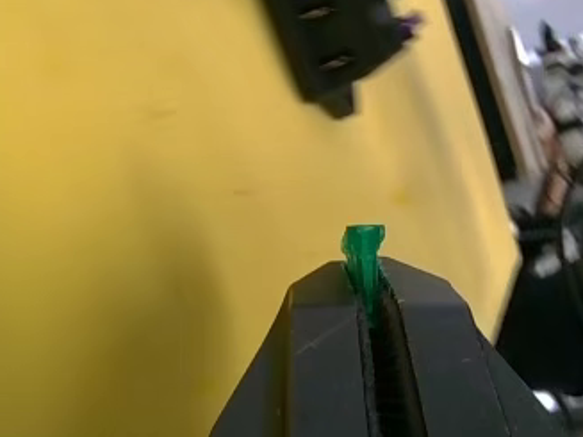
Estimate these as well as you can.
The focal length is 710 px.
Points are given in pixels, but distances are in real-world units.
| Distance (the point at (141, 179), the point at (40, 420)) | 5.2 centimetres |
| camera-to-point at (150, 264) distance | 12.7 centimetres |
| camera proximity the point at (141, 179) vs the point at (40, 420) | the point at (40, 420) |
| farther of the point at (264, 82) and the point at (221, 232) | the point at (264, 82) |
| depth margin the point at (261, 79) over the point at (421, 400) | 13.9 centimetres |
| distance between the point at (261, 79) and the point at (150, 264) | 9.4 centimetres |
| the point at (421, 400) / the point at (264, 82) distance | 15.4 centimetres |
